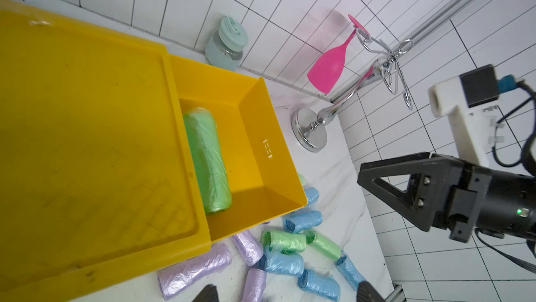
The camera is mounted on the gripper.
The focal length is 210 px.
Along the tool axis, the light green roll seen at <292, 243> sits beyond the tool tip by 11.4 inches.
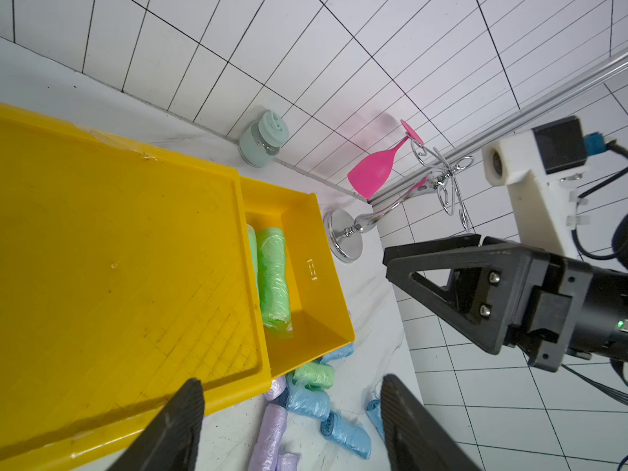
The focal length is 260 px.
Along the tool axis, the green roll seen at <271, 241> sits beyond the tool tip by 8.4 inches.
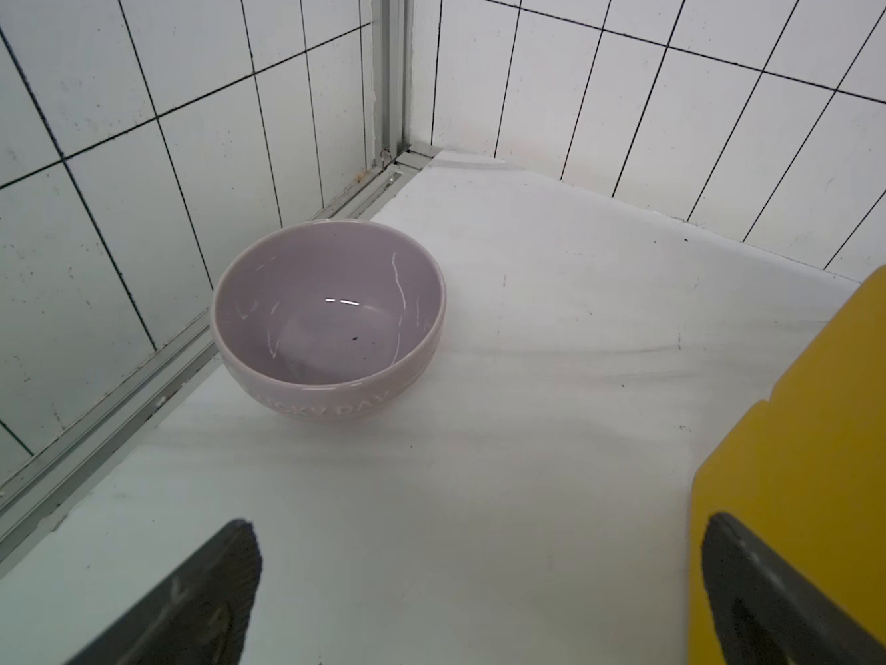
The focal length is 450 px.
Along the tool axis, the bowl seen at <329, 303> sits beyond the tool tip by 7.0 inches.
